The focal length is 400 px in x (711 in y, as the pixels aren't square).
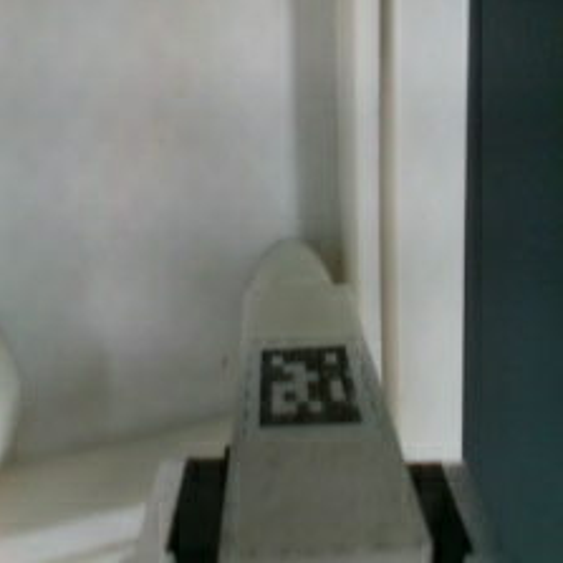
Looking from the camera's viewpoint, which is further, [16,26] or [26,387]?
[26,387]

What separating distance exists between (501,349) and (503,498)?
0.039 metres

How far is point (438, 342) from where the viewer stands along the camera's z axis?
0.126 m

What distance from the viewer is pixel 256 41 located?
0.438ft

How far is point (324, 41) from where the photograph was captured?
0.442 feet

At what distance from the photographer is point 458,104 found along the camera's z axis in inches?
4.50

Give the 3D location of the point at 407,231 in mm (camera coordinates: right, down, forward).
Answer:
(38, -9, 119)

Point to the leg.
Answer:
(306,377)

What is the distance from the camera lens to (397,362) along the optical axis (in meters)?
0.126

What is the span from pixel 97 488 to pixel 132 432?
18mm

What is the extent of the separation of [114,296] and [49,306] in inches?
0.91

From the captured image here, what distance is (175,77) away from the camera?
0.134 metres

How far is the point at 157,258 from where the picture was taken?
5.65 inches

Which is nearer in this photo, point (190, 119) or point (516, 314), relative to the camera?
point (190, 119)

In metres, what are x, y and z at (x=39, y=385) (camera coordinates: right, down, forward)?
(-0.089, 0.021, 0.148)

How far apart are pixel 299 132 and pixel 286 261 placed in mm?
26

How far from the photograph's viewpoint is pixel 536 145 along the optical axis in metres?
0.146
